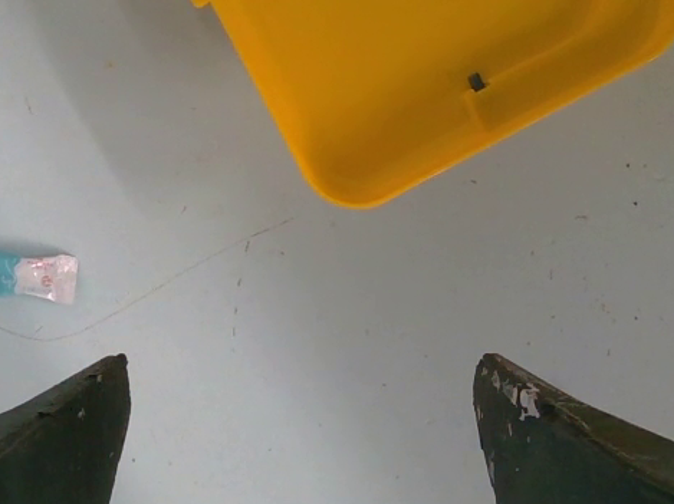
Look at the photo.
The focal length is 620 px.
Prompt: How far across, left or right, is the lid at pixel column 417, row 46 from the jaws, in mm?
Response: right by 47 mm

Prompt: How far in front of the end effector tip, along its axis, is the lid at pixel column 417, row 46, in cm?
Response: roughly 15.2 cm

